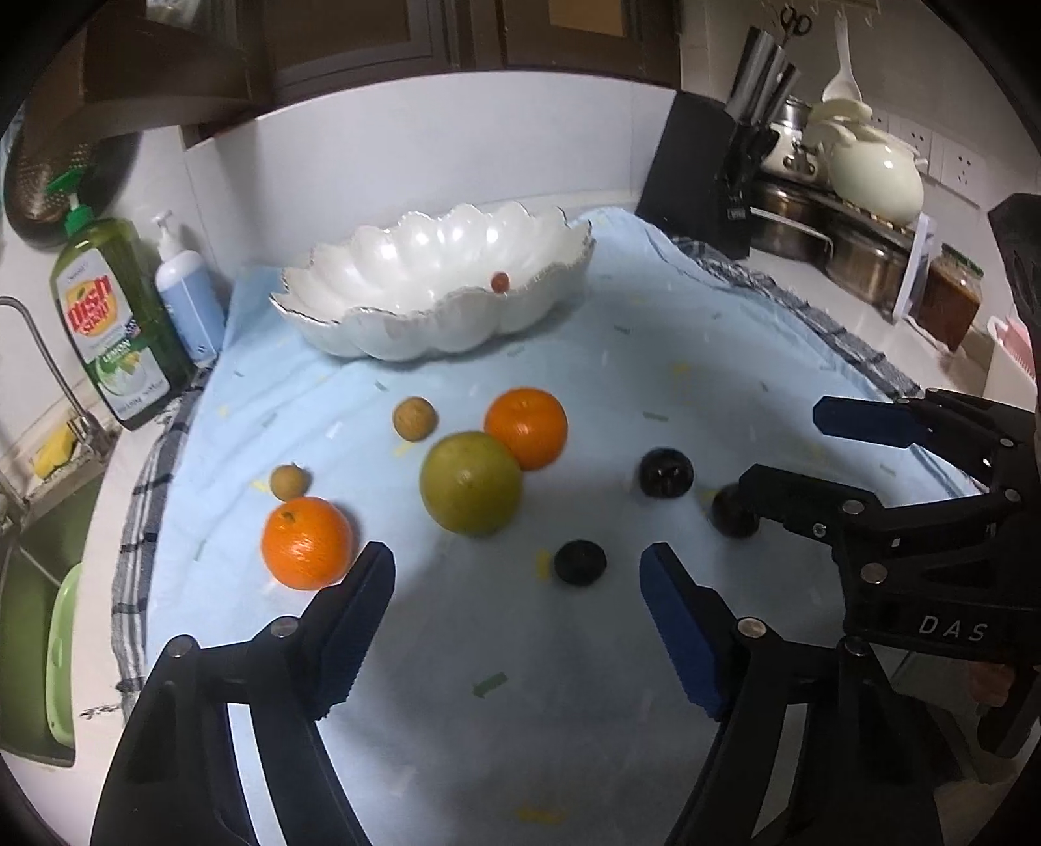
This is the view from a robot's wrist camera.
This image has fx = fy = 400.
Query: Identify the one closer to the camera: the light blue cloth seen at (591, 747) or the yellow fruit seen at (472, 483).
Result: The light blue cloth, by the look of it.
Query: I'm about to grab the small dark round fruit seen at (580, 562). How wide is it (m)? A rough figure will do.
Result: I'd put it at 0.02 m.
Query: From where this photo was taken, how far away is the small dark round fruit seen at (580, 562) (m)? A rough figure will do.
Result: Close to 0.16 m.
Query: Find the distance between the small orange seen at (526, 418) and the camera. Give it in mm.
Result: The small orange seen at (526, 418) sits about 200 mm away.
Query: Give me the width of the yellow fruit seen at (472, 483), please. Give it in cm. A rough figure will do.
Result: Close to 5 cm.
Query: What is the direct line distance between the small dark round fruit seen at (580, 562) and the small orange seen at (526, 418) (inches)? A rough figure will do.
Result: ~3 in
